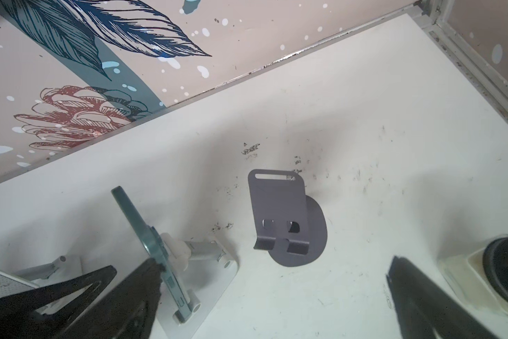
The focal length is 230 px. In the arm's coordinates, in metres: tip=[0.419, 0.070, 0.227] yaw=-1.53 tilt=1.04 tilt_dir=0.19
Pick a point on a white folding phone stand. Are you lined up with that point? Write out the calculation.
White folding phone stand: pixel (208, 273)
Where the gripper would land if lowered vertically: (323, 286)
Error right in the picture ≈ -0.146 m
Error up in the picture ≈ 0.013 m
Picture right, in the arm's axes = (cos(yaw), sin(yaw)) = (cos(-1.53), sin(-1.53)) = (0.041, -0.999)
Picture up, in the arm's axes = (-sin(yaw), cos(yaw)) = (0.999, 0.041)
Move = error right × picture right + error up × picture up = -0.146 × (0.041, -0.999) + 0.013 × (0.999, 0.041) = (0.007, 0.146) m
Goal = tip + move = (0.419, 0.070) + (0.007, 0.146) = (0.426, 0.216) m
Length of the move = √(0.007² + 0.146²) = 0.146 m
Lined up (within 0.02 m)? 0.146 ≥ 0.02, so no
